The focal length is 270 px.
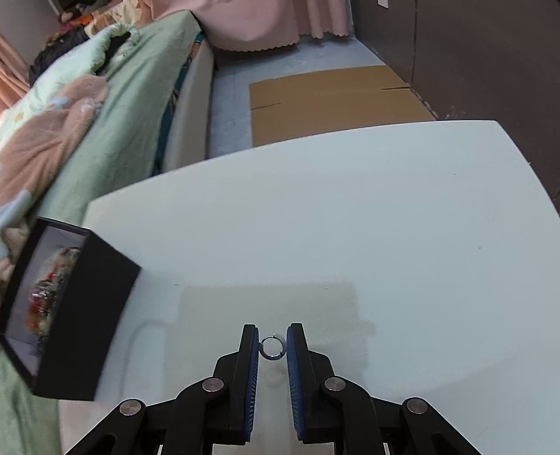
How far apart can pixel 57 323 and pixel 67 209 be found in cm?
21.6

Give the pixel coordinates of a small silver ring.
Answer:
(272, 347)

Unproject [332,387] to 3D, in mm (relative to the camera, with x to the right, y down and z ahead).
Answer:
(16, 46, 67)

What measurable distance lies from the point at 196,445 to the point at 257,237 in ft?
0.466

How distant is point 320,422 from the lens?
5.6 centimetres

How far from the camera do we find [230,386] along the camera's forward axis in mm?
72

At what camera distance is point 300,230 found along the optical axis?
0.577 feet

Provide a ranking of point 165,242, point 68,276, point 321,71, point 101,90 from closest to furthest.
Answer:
point 68,276, point 165,242, point 101,90, point 321,71

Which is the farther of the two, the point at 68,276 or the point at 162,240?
the point at 162,240

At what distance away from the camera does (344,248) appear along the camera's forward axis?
16.3cm

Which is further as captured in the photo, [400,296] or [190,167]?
[190,167]

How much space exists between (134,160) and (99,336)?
1.045ft

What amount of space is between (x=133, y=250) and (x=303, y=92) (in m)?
1.037

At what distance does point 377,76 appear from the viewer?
101.6 centimetres

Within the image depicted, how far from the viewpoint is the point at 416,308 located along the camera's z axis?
13.5 cm

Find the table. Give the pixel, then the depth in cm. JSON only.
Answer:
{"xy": [397, 225], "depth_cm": 16.3}

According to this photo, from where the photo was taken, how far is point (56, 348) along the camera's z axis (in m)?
0.110

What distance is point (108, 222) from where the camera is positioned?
0.223 metres

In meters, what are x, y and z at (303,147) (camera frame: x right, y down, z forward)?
(0.019, -0.065, 0.214)
